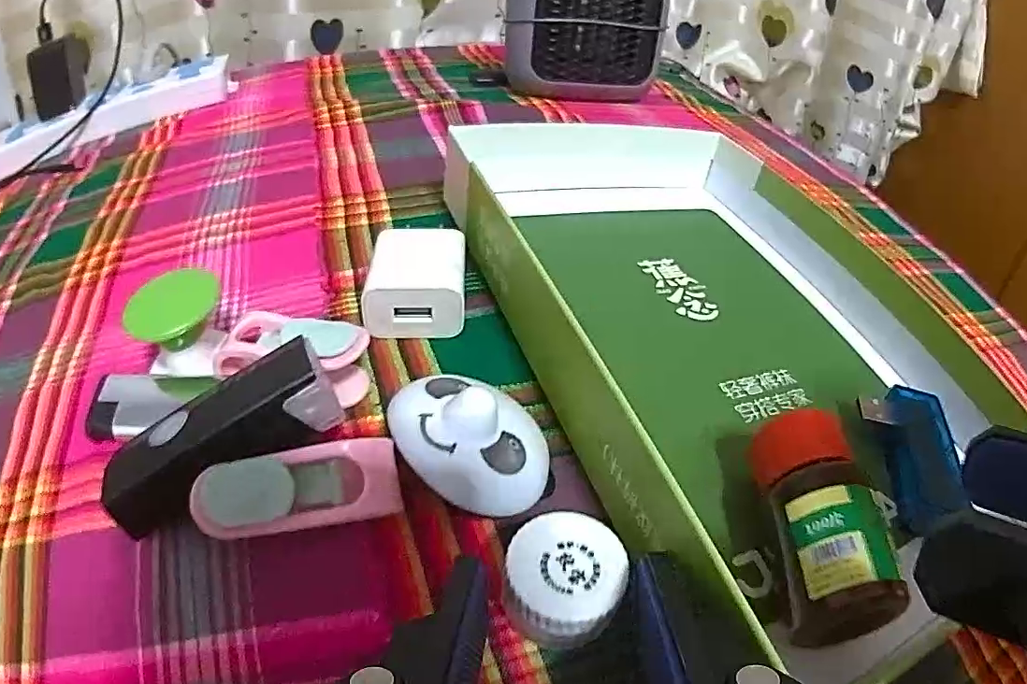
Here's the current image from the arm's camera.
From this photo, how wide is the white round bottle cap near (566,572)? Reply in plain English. The width of the white round bottle cap near (566,572) is 0.025 m.
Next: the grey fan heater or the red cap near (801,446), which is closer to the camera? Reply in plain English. Depth-wise, of the grey fan heater and the red cap near (801,446), the nearer is the red cap.
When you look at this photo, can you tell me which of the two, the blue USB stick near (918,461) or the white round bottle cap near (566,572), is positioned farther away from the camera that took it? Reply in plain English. Comparing the blue USB stick near (918,461) with the white round bottle cap near (566,572), the object at greater depth is the blue USB stick.
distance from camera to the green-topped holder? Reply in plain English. In this image, the depth of the green-topped holder is roughly 0.139 m.
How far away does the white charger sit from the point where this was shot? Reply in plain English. The white charger appears at a camera distance of 0.173 m.
